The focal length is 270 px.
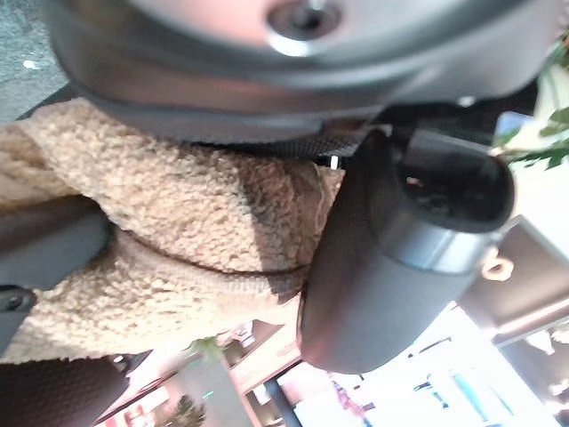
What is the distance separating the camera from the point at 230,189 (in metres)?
0.090

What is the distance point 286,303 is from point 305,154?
51mm

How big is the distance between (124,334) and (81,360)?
0.067 m

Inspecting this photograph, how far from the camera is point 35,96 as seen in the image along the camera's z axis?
255 mm

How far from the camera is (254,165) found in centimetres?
8.8

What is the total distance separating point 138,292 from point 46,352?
0.167 feet

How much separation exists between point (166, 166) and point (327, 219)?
0.165ft

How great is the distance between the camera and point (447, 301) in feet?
0.204

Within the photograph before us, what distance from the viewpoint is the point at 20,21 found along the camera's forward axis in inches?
7.88

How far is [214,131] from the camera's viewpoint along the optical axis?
0.071 m

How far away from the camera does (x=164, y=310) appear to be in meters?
0.098

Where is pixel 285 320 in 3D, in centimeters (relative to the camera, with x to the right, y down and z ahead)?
(-0.5, 3.6, 10.0)

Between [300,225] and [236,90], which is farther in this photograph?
[300,225]

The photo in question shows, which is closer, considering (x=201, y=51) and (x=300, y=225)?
(x=201, y=51)

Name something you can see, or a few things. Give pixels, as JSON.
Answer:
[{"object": "cloth", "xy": [179, 231]}]

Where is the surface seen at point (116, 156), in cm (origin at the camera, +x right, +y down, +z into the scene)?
(-5.3, -2.0, 7.9)

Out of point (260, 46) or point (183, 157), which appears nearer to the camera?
point (260, 46)

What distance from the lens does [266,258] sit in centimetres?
9.7
